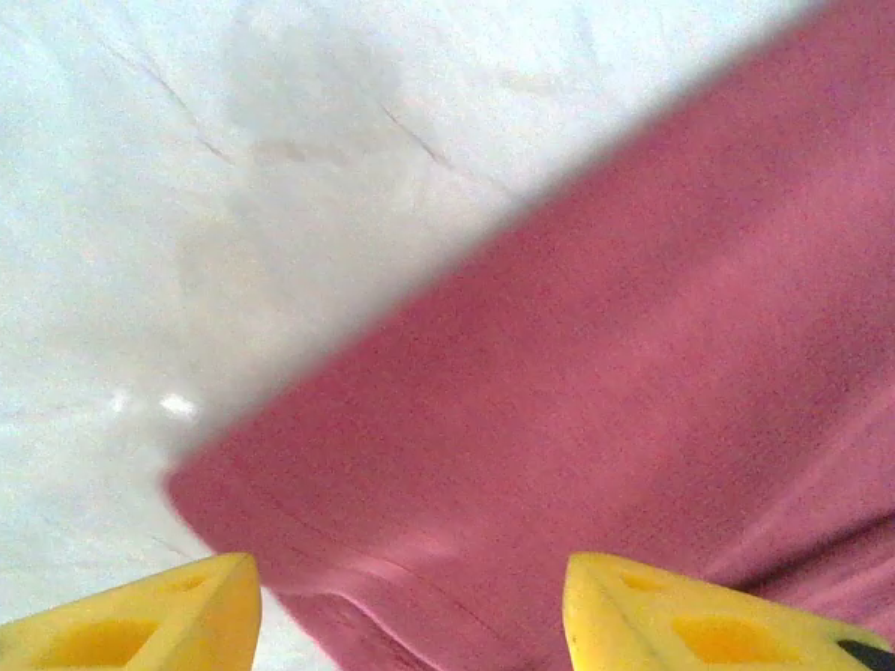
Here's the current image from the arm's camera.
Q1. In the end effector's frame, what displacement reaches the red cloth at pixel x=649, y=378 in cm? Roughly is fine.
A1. right by 6 / up by 1 / forward by 5

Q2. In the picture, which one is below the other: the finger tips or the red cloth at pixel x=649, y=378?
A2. the finger tips

